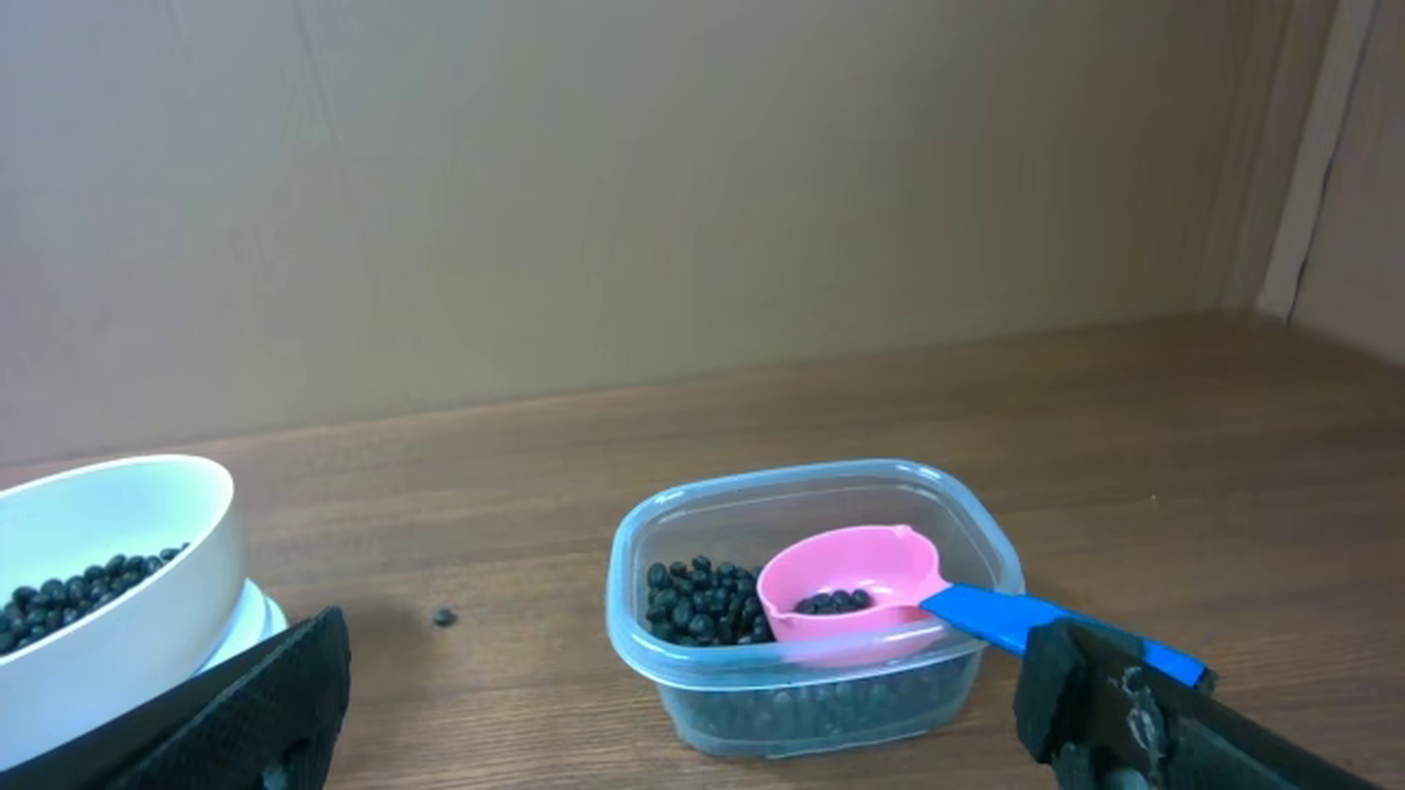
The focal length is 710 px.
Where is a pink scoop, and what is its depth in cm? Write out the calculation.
Pixel: (881, 560)
Edges: (758, 596), (938, 566)
Size in pixels = sqrt((938 - 758)**2 + (596 - 566)**2) = 182 px
Actual size ~ 7.7 cm
Depth = focal length * actual size / size in pixels = 710 * 7.7 / 182 = 30.0 cm
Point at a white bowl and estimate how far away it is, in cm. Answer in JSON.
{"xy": [135, 505], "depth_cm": 37.0}
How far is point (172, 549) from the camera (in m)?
0.365
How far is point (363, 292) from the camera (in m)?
0.592
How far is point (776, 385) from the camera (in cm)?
60.4
